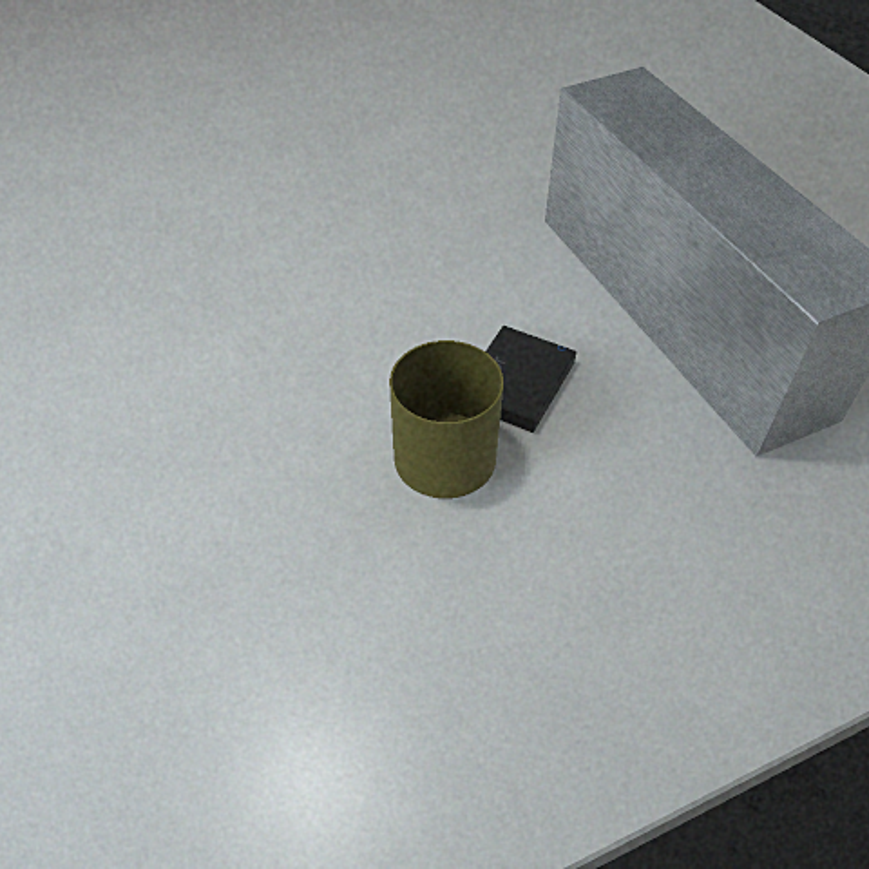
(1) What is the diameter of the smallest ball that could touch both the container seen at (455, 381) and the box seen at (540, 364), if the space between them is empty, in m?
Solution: 0.01
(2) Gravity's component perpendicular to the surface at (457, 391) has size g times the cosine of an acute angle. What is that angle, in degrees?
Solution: 90
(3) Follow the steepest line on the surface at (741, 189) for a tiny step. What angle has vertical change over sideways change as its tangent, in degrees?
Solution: 0
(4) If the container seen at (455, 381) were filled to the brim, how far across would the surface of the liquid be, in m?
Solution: 0.06
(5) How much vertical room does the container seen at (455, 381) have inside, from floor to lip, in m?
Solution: 0.06
